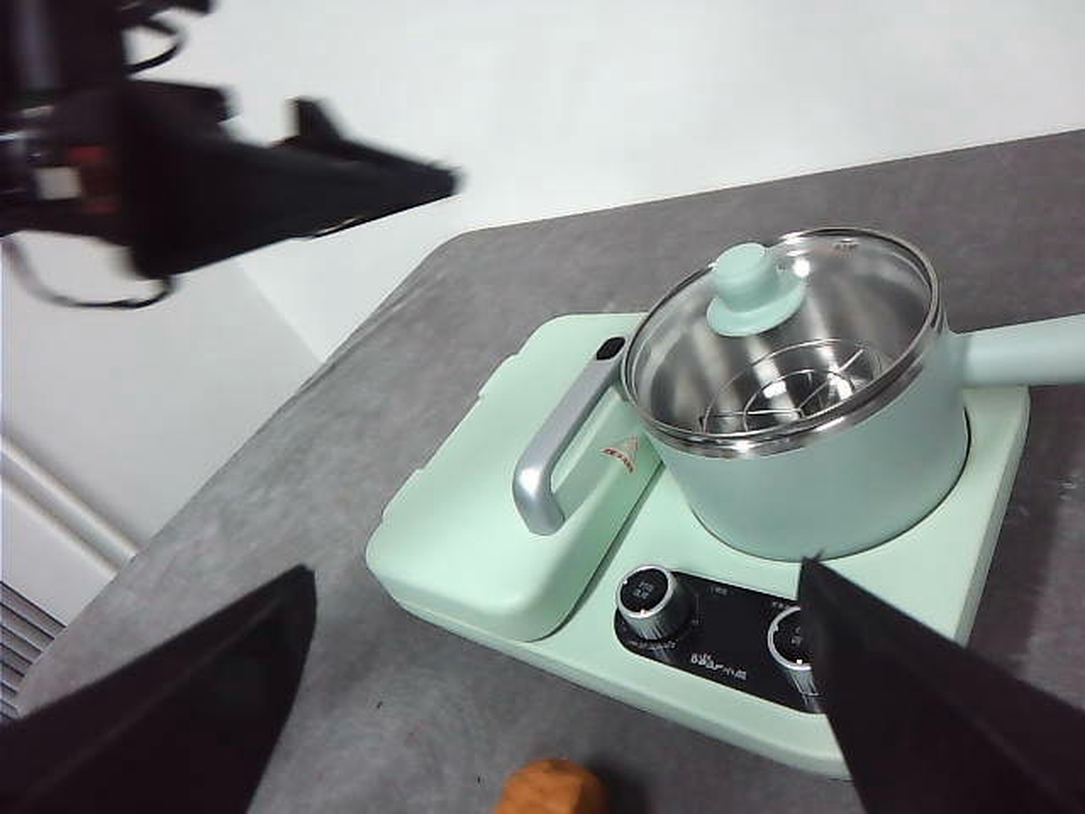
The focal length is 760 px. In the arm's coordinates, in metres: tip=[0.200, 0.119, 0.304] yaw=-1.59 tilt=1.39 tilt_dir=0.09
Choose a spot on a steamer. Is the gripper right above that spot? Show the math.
Steamer: at (814, 450)
Where the gripper would land: below the picture
Offset right in the picture ≈ 0.048 m
Offset up in the picture ≈ 0.179 m
Picture right, in the arm's axes = (cos(yaw), sin(yaw)) = (cos(-1.59), sin(-1.59)) = (-0.019, -1.000)
Picture up, in the arm's axes = (-sin(yaw), cos(yaw)) = (1.000, -0.019)
Move = offset right × picture right + offset up × picture up = 0.048 × (-0.019, -1.000) + 0.179 × (1.000, -0.019) = (0.178, -0.051) m
Target = tip + move = (0.200, 0.119) + (0.178, -0.051) = (0.378, 0.068) m
Length of the move = √(0.178² + (-0.051)²) = 0.185 m
Lined up (within 0.02 m)? 0.185 ≥ 0.02, so no
